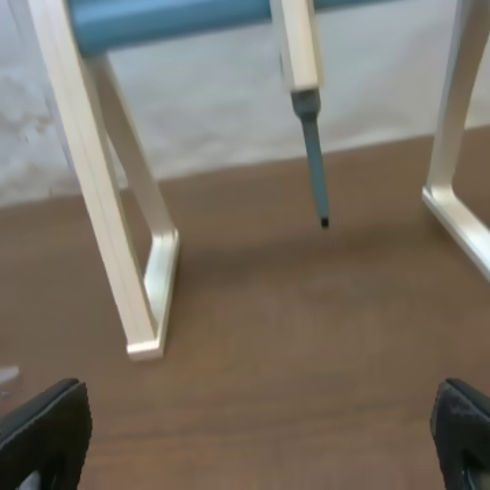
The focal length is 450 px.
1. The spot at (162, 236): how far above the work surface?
1.9 cm
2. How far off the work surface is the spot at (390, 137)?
0.0 cm
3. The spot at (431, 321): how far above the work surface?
0.0 cm
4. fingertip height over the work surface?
16.5 cm
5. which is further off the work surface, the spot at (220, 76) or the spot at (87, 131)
The spot at (87, 131)
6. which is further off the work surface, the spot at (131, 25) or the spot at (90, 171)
The spot at (131, 25)
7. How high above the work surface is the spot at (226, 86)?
10.7 cm
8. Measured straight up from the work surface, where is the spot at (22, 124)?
10.7 cm
